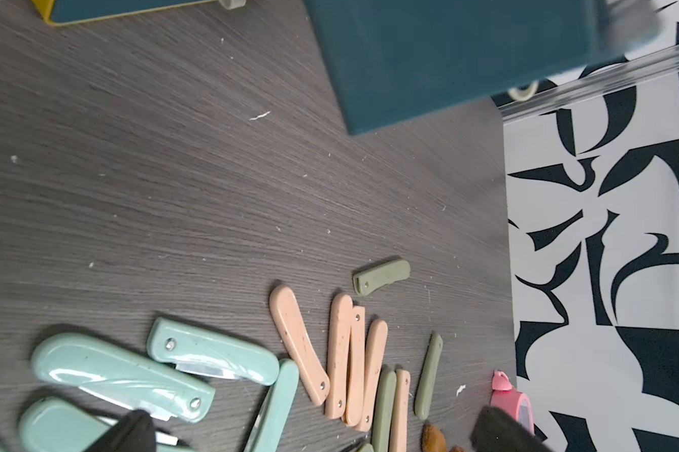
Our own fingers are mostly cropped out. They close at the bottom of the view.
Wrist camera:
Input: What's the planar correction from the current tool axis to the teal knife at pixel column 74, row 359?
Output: left: 113 mm, down: 36 mm
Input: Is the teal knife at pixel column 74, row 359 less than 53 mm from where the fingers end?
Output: no
